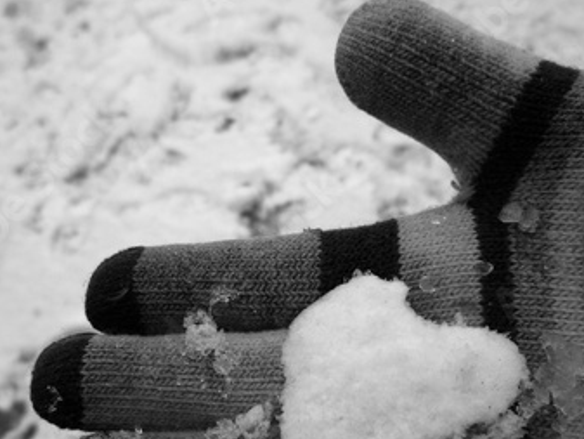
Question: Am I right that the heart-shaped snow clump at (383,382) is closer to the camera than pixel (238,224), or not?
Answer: yes

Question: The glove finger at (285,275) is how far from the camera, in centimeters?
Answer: 22.5 cm.

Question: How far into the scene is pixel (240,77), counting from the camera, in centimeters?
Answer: Depth: 32.5 cm.

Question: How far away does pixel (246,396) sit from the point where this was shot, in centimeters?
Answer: Depth: 21.9 cm.

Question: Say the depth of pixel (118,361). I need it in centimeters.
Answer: Close to 22.3 cm.

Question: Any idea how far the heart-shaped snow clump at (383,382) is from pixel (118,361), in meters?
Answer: Close to 0.054 m.

